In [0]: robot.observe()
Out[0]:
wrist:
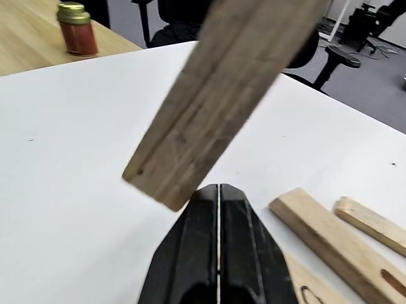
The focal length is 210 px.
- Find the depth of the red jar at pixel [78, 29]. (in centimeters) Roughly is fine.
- The range from the camera to the red jar at pixel [78, 29] is 42 cm.
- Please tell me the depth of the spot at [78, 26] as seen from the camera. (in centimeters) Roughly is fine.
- The estimated depth of the spot at [78, 26] from the camera is 42 cm.
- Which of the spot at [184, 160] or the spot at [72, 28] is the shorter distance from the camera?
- Between the spot at [184, 160] and the spot at [72, 28], the lens is nearest to the spot at [184, 160].
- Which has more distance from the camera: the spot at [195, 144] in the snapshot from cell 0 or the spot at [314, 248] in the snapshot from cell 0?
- Of the spot at [314, 248] in the snapshot from cell 0 and the spot at [195, 144] in the snapshot from cell 0, the one sitting further away is the spot at [314, 248] in the snapshot from cell 0.
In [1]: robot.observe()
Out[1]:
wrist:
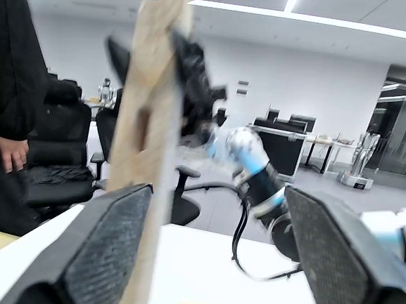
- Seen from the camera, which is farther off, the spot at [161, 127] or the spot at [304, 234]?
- Of the spot at [161, 127] and the spot at [304, 234], the one farther from the camera is the spot at [161, 127].
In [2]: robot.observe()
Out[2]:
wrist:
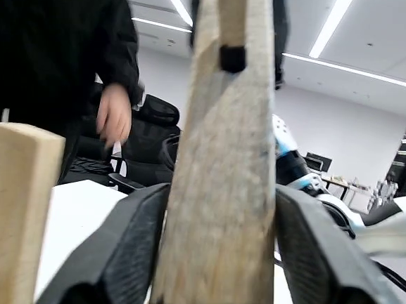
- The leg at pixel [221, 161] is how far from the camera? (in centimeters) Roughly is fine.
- Looking through the camera, the leg at pixel [221, 161] is about 8 cm away.
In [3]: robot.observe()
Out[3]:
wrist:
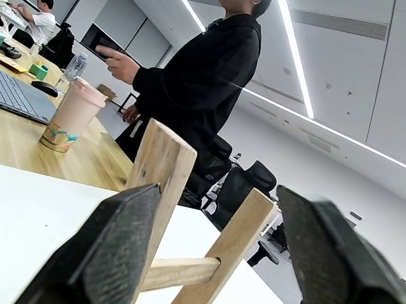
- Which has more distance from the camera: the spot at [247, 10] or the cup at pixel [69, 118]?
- Given the cup at pixel [69, 118] and the spot at [247, 10], the farther one from the lens is the spot at [247, 10].
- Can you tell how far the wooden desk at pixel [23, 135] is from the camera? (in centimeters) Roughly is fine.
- As far as I can tell, the wooden desk at pixel [23, 135] is 54 cm from the camera.
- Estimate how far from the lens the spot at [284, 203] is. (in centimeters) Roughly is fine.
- The spot at [284, 203] has a depth from the camera of 9 cm.
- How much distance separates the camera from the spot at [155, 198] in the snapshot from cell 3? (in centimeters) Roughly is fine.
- The depth at the spot at [155, 198] in the snapshot from cell 3 is 9 cm.
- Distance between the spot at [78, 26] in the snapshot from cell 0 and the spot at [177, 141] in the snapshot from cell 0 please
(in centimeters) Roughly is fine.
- The segment joining the spot at [78, 26] in the snapshot from cell 0 and the spot at [177, 141] in the snapshot from cell 0 has a length of 45 cm.
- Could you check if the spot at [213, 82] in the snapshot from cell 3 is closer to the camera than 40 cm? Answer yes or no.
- No
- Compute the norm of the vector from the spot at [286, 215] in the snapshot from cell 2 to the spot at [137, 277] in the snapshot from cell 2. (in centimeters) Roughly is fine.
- The spot at [137, 277] in the snapshot from cell 2 lies at a distance from the spot at [286, 215] in the snapshot from cell 2 of about 5 cm.
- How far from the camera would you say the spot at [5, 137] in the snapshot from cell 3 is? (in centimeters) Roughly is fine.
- The range from the camera to the spot at [5, 137] in the snapshot from cell 3 is 48 cm.
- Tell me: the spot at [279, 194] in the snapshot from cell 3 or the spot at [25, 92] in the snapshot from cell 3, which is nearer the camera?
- Between the spot at [279, 194] in the snapshot from cell 3 and the spot at [25, 92] in the snapshot from cell 3, the one closer to the camera is the spot at [279, 194] in the snapshot from cell 3.
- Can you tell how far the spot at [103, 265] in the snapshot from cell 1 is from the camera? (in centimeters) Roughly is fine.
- In camera coordinates, the spot at [103, 265] in the snapshot from cell 1 has a depth of 6 cm.
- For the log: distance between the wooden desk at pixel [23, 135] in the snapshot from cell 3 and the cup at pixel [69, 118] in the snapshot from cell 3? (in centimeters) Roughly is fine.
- A string stretched from the wooden desk at pixel [23, 135] in the snapshot from cell 3 to the cup at pixel [69, 118] in the snapshot from cell 3 would measure 11 cm.
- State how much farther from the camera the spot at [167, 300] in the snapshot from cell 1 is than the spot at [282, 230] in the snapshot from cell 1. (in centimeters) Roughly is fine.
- Measured from the camera, the spot at [167, 300] in the snapshot from cell 1 sits behind the spot at [282, 230] in the snapshot from cell 1 by 11 cm.
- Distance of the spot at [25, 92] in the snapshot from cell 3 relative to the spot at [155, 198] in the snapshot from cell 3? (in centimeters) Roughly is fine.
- The spot at [25, 92] in the snapshot from cell 3 lies at a distance from the spot at [155, 198] in the snapshot from cell 3 of about 90 cm.
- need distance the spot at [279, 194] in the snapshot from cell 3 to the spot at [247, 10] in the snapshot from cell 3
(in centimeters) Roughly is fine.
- The 3D distance between the spot at [279, 194] in the snapshot from cell 3 and the spot at [247, 10] in the snapshot from cell 3 comes to 110 cm.
